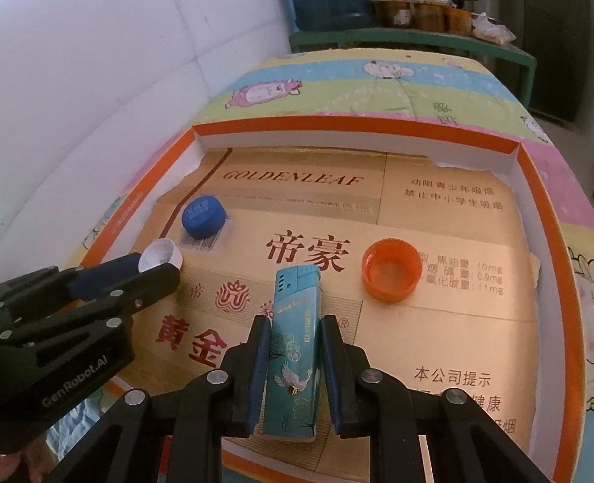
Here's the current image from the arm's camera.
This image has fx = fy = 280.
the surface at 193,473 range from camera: 3.8 cm
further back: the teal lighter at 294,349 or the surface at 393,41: the surface at 393,41
